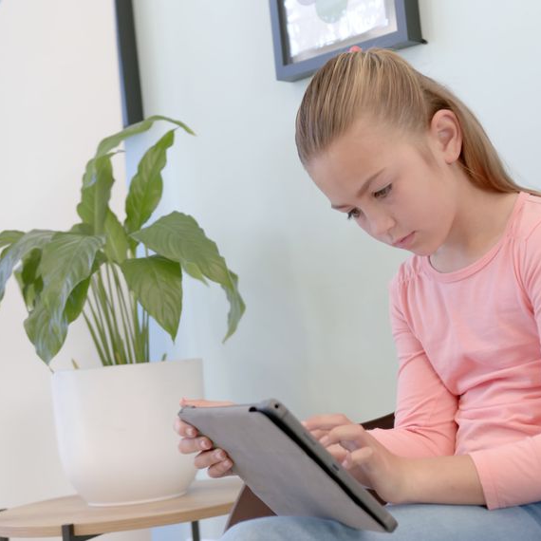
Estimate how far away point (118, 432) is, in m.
1.740
